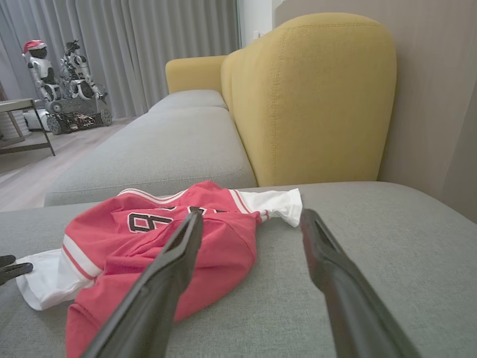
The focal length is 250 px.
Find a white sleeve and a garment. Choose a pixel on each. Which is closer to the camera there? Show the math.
White sleeve: at (276, 204), depth ≈ 37.3 cm
Garment: at (117, 236), depth ≈ 26.8 cm
Compare the depths: 26.8 < 37.3
Answer: garment
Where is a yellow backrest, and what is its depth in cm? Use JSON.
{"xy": [309, 80], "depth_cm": 49.9}
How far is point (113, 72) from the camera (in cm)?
322.7
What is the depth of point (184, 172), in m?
0.64
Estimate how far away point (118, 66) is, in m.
3.20
